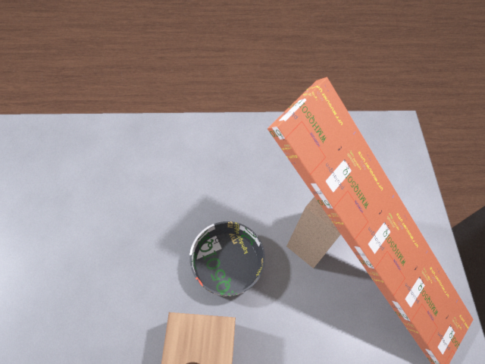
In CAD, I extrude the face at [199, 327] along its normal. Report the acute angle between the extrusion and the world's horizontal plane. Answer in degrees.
90°.
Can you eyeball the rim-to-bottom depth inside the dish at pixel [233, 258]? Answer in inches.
0.8 in.
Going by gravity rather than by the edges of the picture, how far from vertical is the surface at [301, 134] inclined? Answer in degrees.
53°.
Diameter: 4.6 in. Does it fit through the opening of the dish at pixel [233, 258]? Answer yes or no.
No.
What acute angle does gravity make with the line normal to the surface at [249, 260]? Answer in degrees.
0°.
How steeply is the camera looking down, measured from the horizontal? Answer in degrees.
63°.
